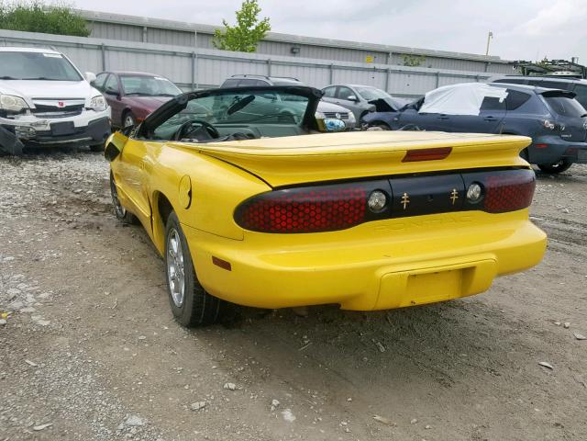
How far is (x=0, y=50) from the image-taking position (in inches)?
373

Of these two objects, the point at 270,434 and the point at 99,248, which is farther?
the point at 99,248

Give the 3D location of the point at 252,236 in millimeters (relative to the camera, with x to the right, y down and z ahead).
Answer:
(-186, 73, 2453)

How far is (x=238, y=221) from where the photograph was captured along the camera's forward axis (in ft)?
8.07

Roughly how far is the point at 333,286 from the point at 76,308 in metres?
1.99

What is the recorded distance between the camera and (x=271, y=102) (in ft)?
13.5

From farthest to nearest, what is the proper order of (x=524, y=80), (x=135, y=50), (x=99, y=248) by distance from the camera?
1. (x=135, y=50)
2. (x=524, y=80)
3. (x=99, y=248)

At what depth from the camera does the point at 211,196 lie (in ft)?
8.51

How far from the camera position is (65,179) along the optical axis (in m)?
7.66

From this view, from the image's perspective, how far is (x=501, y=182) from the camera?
2.84 m

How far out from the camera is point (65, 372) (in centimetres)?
277

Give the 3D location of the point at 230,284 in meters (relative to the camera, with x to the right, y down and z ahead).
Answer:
(-0.29, 0.30, 2.52)

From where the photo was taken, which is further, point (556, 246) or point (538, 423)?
point (556, 246)

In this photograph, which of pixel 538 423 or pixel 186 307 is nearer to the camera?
pixel 538 423

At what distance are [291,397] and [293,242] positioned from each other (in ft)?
2.55

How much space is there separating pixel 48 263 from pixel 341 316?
245 cm

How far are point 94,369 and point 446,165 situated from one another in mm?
2091

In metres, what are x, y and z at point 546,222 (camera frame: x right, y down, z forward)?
(3.00, 0.03, 6.39)

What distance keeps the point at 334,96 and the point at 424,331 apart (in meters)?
14.0

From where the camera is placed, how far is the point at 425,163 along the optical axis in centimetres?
264

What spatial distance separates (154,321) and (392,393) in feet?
5.09

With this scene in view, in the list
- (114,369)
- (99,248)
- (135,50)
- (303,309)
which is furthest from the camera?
(135,50)

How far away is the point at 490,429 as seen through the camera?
2.40 meters
